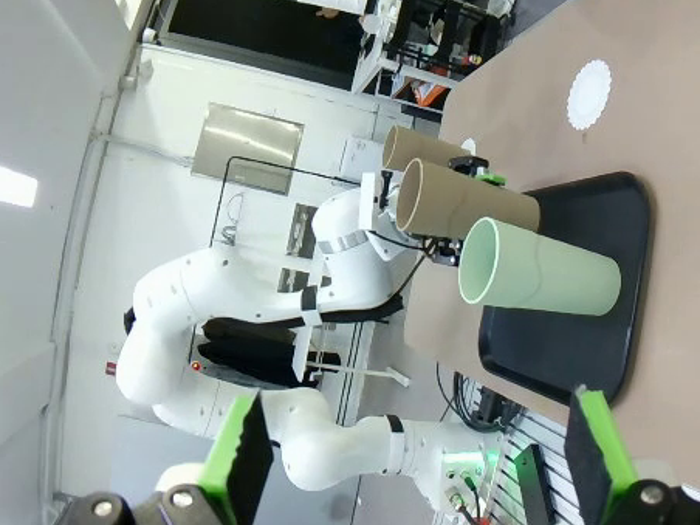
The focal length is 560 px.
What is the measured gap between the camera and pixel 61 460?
156.95 inches

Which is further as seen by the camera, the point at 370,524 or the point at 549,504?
the point at 370,524

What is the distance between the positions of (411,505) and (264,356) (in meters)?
1.507

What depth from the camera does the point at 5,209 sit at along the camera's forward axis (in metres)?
2.725

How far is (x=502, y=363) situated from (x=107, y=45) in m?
3.967

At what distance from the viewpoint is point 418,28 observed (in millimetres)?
3129

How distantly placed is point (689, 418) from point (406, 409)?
3.191 meters

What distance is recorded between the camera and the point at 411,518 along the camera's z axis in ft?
10.175

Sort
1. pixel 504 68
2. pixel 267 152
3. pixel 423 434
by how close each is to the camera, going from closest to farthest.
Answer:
pixel 504 68
pixel 423 434
pixel 267 152

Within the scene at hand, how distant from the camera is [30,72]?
2627 mm

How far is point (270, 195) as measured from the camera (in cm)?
439.4

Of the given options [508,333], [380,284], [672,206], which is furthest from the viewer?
[380,284]

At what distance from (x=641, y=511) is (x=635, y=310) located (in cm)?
48.2

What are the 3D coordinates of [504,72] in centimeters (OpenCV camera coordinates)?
(28.0, -34.9, 95.4)

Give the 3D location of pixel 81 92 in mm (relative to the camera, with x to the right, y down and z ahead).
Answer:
(-1901, -1170, 3485)

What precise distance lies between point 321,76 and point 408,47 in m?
1.675

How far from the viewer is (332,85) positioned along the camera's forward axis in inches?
179.70

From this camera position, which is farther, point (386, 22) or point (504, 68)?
point (386, 22)

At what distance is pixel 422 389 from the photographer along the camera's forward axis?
331.0 cm

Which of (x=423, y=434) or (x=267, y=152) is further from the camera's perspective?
(x=267, y=152)

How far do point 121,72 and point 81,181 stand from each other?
986 millimetres

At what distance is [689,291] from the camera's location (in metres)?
0.445

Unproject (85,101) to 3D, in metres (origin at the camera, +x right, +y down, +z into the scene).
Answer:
(-1.941, -1.150, 3.648)
